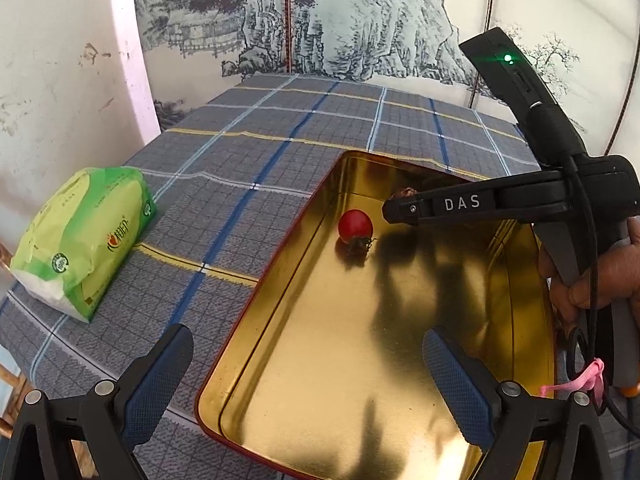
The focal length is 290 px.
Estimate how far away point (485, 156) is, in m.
0.358
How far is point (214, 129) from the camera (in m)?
0.390
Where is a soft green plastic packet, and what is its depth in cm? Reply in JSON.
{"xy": [76, 240], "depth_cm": 16.6}
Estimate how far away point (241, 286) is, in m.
0.205
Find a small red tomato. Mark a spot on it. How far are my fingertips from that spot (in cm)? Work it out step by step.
Where the fingertips would meet: pixel (306, 318), depth ~ 13.1 cm
Small red tomato: pixel (353, 228), depth ~ 21.4 cm
Forward = object depth - fingertip depth = 21.4 - 13.1 = 8.3 cm
Right of the fingertips ~ 3.5 cm
Down from the fingertips ~ -4.6 cm
Distance = sqrt(forward**2 + right**2 + down**2) = sqrt(8.3**2 + 3.5**2 + (-4.6)**2) = 10.1 cm
